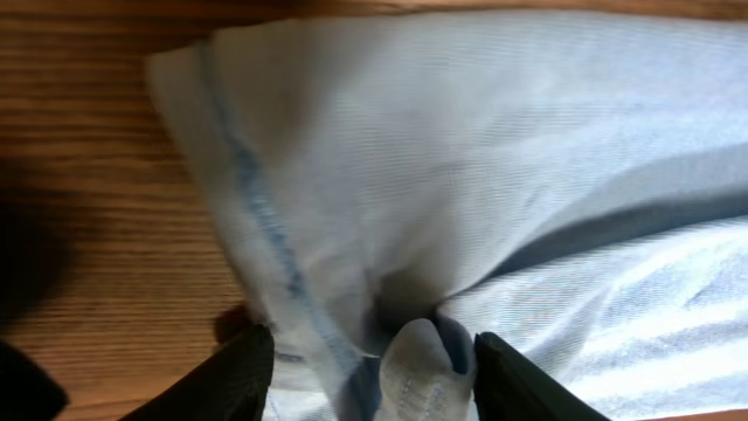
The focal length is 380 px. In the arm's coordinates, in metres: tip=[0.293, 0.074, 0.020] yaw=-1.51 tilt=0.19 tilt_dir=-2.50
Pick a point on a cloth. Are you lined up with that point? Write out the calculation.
Cloth: pixel (473, 165)
Going straight down, the gripper lands at: (363, 270)
Gap right in the image ≈ 0.030 m
Gap up in the image ≈ 0.034 m
Image right, in the arm's axes = (cos(yaw), sin(yaw)) = (cos(-1.51), sin(-1.51)) = (0.061, -0.998)
Image up, in the arm's axes = (-sin(yaw), cos(yaw)) = (0.998, 0.061)
Move = gap right × image right + gap up × image up = 0.030 × (0.061, -0.998) + 0.034 × (0.998, 0.061) = (0.036, -0.028) m
New position = tip + move = (0.293, 0.074) + (0.036, -0.028) = (0.329, 0.046) m
Length of the move = √(0.036² + (-0.028)²) = 0.046 m
Lined up (within 0.02 m)? 0.046 ≥ 0.02, so no
